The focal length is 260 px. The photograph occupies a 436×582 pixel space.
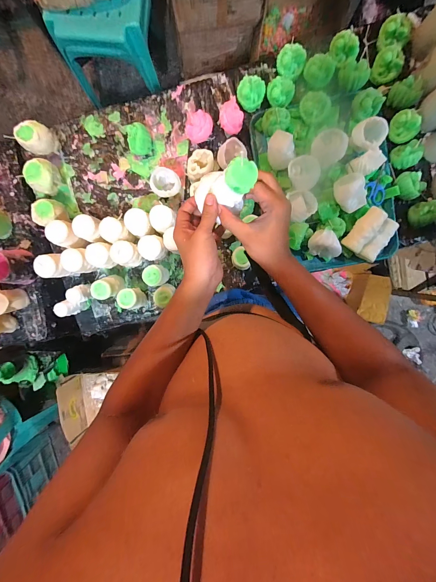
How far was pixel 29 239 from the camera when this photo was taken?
74.8 centimetres

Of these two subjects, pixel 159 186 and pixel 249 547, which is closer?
pixel 249 547

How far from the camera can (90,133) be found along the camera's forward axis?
2.342 ft

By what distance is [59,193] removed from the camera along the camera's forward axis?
723 mm

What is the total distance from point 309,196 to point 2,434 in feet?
4.583

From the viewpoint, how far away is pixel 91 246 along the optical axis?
0.636 meters

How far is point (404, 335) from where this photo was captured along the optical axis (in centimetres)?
140.5

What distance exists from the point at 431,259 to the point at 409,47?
689 millimetres

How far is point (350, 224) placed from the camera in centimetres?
68.8

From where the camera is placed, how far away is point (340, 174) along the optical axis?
0.662m

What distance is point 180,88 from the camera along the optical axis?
2.305 feet

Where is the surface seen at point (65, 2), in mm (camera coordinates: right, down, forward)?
(-531, -1006, 917)

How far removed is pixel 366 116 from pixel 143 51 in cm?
87.7

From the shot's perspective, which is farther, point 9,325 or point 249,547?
point 9,325

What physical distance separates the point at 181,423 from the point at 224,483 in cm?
6.2

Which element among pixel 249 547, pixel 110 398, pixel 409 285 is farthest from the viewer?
pixel 409 285

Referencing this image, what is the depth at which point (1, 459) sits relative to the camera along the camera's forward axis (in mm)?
1037

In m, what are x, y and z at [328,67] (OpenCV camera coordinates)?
(0.269, -0.546, 0.640)

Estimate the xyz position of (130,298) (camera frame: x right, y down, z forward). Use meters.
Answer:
(-0.218, 0.018, 0.651)

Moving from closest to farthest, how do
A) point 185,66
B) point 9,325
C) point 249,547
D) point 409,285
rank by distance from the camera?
point 249,547 → point 9,325 → point 409,285 → point 185,66

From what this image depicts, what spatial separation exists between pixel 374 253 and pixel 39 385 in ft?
4.457

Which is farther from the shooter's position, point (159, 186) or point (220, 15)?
point (220, 15)

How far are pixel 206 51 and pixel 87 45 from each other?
0.505m
